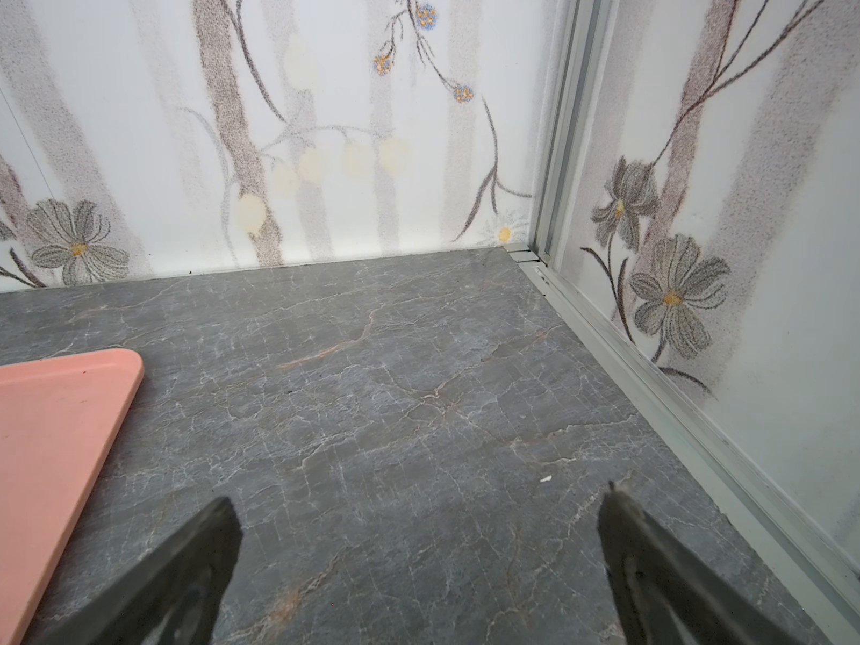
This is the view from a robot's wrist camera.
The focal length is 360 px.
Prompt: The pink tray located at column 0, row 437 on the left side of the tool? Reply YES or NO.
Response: YES

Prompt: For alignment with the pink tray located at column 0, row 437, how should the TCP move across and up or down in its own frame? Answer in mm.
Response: It's 281 mm to the left and 96 mm down in the gripper's frame.

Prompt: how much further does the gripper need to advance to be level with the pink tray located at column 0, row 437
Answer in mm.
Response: Estimated 126 mm.

